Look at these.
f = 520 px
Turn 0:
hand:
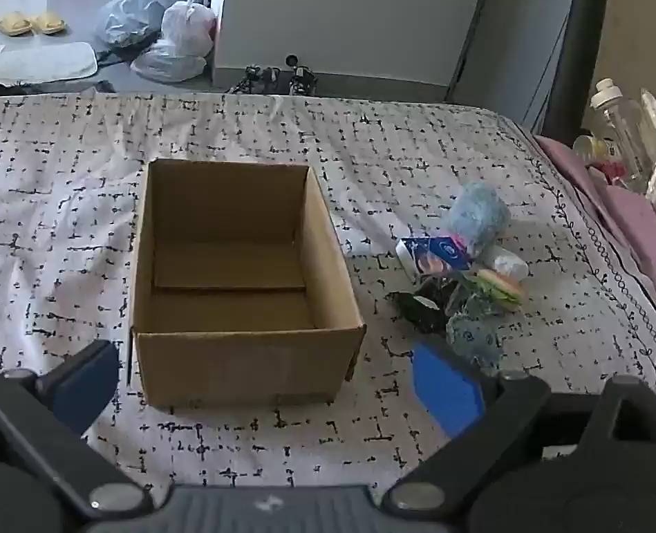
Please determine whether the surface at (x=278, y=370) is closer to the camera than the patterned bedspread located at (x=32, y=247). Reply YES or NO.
YES
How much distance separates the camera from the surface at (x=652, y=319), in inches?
22.8 in
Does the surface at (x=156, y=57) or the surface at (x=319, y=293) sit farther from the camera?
the surface at (x=156, y=57)
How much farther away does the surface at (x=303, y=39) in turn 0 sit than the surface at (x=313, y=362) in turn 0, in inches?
51.4 in
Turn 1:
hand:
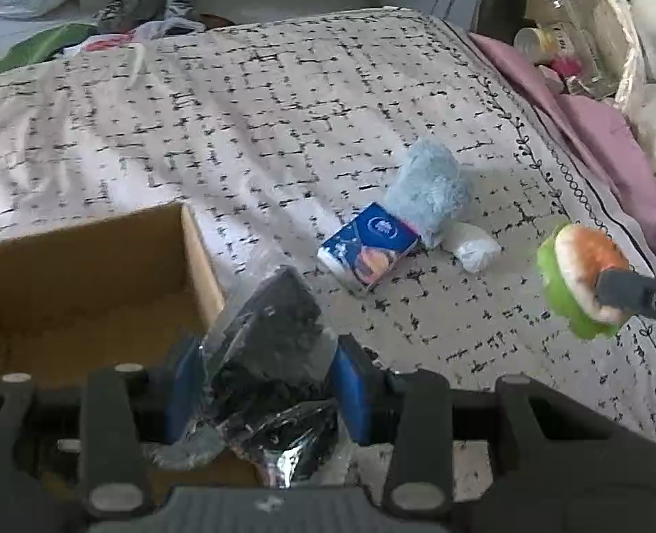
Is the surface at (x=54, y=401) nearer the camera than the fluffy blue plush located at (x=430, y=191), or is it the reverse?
the surface at (x=54, y=401)
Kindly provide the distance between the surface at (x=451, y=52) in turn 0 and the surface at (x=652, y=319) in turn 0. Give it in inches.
60.9 in
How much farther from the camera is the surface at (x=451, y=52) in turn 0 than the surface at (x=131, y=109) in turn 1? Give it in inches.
53.5 in
